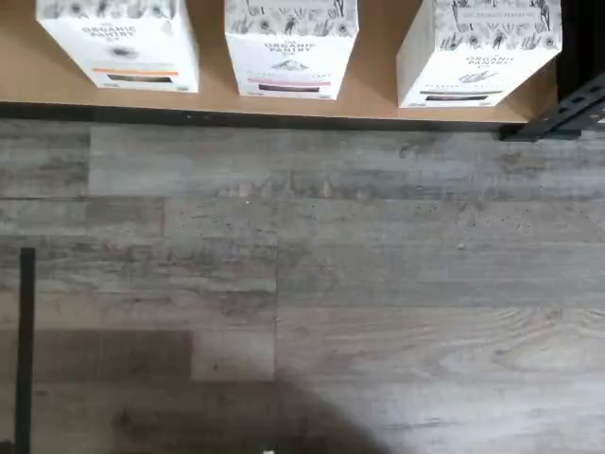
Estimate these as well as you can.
What distance is the spot at pixel (528, 84) from the camera at? No need to be exact. Reply in plain English.
Answer:
Looks like 71 centimeters.
How far do you reckon the spot at pixel (528, 84) is from the spot at pixel (408, 43)? No need to be exact. Reply in plain English.
Answer:
Estimated: 18 centimeters.
40 centimeters: is the spot at pixel (500, 165) farther than that from the camera?
Answer:
yes
Is the gap between the camera and the spot at pixel (285, 180) smaller than 200 centimeters?
Answer:
yes
